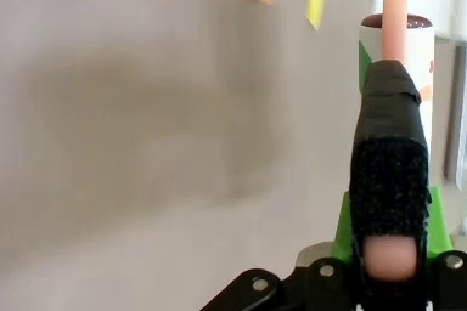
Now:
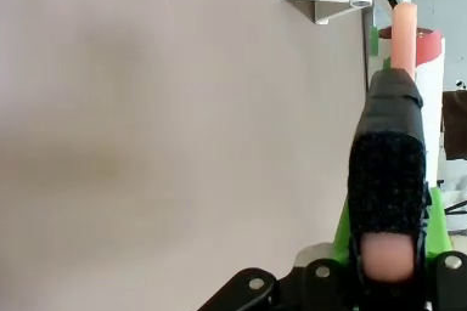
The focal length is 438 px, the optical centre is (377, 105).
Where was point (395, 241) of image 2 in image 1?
moved
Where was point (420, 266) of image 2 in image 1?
on the gripper
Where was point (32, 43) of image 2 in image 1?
[49, 150]
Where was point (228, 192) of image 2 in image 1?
[281, 260]
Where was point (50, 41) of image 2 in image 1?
[73, 144]
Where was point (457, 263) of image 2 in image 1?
on the gripper
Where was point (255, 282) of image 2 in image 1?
on the gripper
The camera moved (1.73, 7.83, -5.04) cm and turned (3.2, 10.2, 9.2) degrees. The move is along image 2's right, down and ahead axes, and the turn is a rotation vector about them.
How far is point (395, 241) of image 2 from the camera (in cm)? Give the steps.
Same point in image 1: it moved, so can't triangulate
Depth by eye ~ 10.7 cm
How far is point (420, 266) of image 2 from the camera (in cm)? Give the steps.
Same point in image 1: it moves with the camera, so can't triangulate
Depth by eye ~ 10.8 cm
